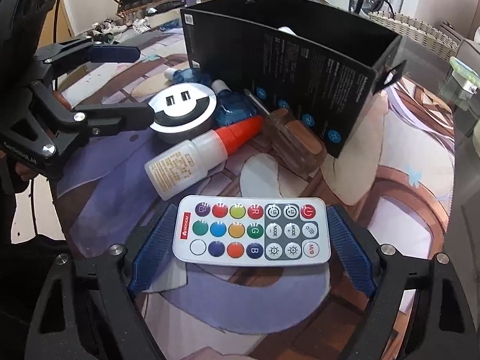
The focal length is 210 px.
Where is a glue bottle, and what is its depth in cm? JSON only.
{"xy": [186, 162], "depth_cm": 12.3}
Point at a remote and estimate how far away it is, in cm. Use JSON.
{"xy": [252, 232], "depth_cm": 10.9}
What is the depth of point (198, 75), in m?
0.190
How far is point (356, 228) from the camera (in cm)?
8.6
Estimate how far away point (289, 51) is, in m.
0.118
